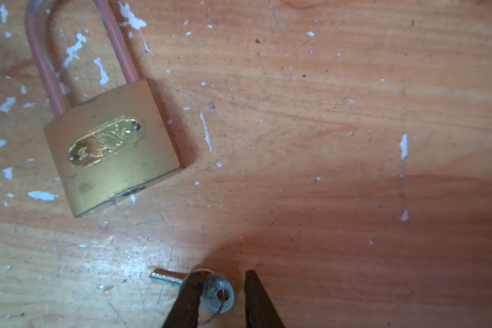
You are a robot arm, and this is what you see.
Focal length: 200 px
If you slide a sheet of paper down over the printed photo from its top edge, which of the brass padlock at (113, 148) or the small silver key at (218, 292) gets hidden first?
Answer: The brass padlock.
To start with the leftmost of the two items in the image, which should the arm pick up, the small silver key at (218, 292) or the brass padlock at (113, 148)?
Answer: The brass padlock.
From this camera angle, which side of the brass padlock at (113, 148) should you avoid searching to find the small silver key at (218, 292): right or left?
Answer: Left.
If a level laser beam moves downward across the image from its top, which of the small silver key at (218, 292) or the brass padlock at (113, 148) does it cross first?
Answer: The brass padlock.
